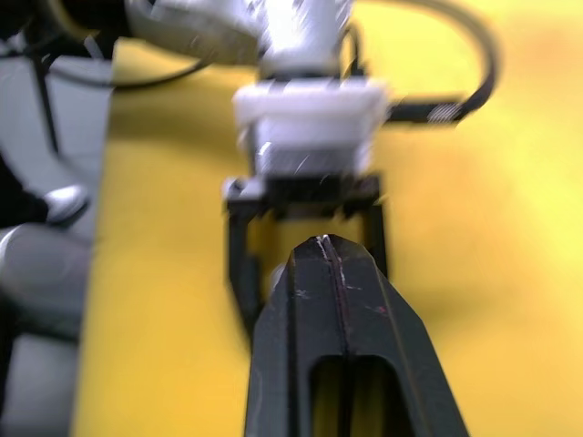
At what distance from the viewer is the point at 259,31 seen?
17.7 cm

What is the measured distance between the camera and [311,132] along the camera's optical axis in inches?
4.66

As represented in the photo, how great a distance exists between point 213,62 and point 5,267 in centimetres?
27.8

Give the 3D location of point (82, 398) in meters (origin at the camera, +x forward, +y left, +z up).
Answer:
(0.159, 0.095, -0.083)

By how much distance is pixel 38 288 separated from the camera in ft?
1.12

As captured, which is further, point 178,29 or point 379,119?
point 178,29

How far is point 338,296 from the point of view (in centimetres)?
6.6

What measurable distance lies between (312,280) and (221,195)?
16.1cm

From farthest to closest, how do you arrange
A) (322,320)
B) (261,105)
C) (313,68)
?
(313,68) > (261,105) > (322,320)

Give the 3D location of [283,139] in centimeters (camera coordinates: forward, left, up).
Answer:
(12.1, 0.3, 2.6)

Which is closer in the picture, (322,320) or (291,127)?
(322,320)

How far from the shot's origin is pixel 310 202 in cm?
16.7

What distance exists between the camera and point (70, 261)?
1.223ft

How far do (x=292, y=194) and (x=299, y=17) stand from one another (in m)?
0.09

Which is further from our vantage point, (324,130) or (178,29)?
(178,29)

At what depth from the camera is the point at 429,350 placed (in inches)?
2.38

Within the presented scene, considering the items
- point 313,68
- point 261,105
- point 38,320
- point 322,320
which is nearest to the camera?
point 322,320

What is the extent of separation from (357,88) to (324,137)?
1.8 cm

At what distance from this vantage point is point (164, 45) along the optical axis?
7.76 inches

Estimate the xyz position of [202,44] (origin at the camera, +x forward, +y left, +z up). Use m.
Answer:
(0.191, 0.048, 0.093)

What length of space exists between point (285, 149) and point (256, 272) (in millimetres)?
71

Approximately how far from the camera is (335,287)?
0.07m

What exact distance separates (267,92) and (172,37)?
0.361 ft
